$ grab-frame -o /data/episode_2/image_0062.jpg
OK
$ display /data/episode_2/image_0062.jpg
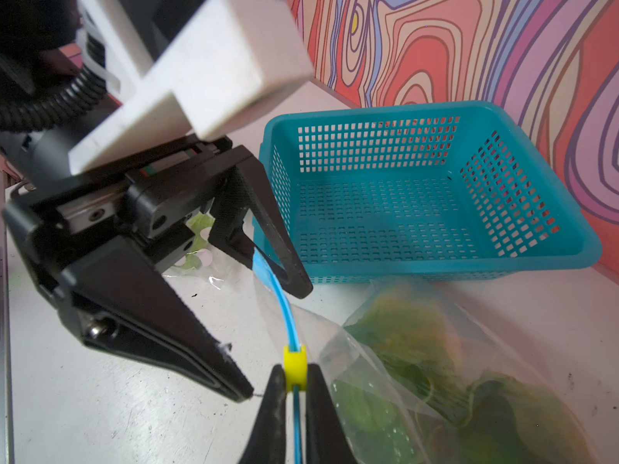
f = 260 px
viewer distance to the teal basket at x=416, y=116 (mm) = 415
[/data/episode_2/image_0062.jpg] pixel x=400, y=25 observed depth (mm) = 465
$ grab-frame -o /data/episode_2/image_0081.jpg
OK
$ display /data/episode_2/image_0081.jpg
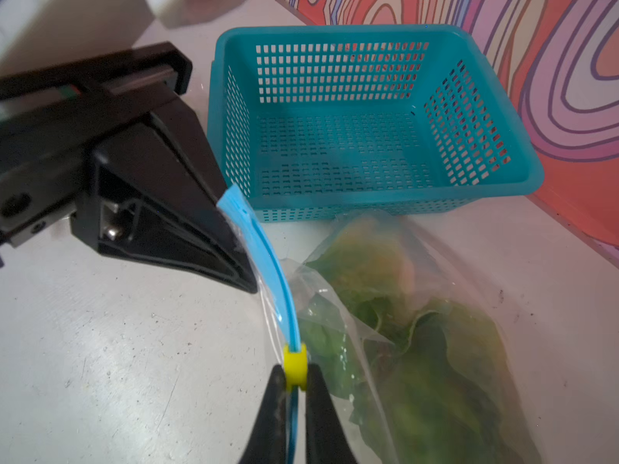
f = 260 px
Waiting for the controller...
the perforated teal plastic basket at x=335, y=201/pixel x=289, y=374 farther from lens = perforated teal plastic basket at x=335, y=201
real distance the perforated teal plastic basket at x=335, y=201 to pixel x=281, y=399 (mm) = 212
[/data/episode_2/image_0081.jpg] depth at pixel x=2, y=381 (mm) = 254
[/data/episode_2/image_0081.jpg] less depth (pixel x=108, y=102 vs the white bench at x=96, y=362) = pixel x=108, y=102
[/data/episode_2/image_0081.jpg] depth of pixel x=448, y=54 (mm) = 394
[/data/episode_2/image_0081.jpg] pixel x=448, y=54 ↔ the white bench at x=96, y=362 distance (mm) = 590
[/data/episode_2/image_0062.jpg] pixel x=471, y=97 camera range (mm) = 434
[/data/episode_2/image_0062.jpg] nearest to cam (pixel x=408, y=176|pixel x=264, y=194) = pixel x=264, y=194
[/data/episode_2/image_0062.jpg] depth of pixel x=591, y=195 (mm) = 380
